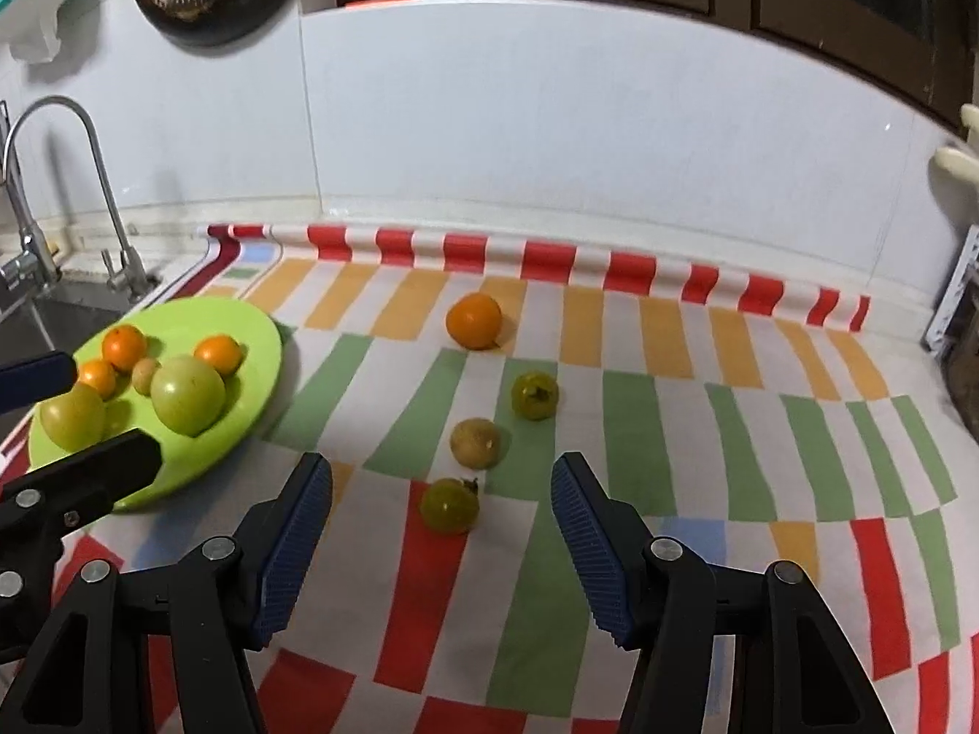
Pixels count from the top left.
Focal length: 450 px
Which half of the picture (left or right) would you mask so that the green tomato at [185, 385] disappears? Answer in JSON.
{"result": "left"}

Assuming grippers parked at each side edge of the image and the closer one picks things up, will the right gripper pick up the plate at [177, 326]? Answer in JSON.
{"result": "no"}

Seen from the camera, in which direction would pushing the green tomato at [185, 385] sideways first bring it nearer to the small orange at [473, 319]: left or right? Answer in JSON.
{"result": "right"}

